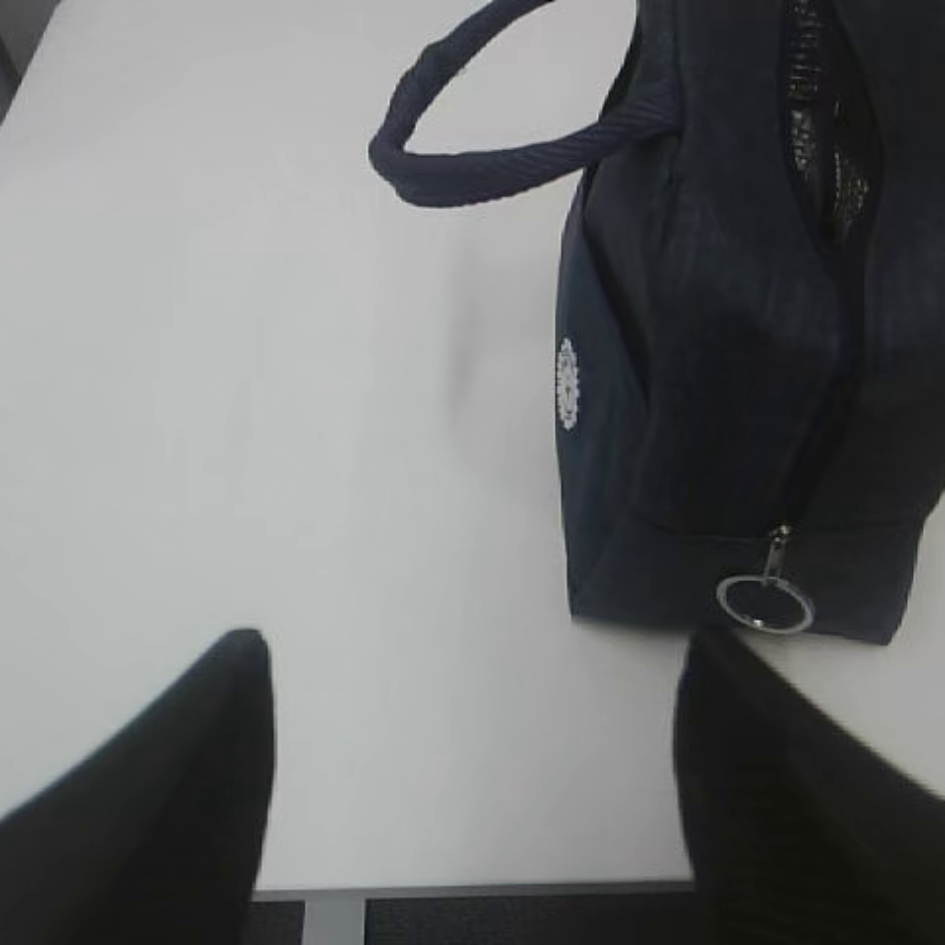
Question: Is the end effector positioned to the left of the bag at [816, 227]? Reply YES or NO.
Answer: YES

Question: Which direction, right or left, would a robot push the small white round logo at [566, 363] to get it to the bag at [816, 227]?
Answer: right

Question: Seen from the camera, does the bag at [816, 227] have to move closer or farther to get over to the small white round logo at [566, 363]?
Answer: farther

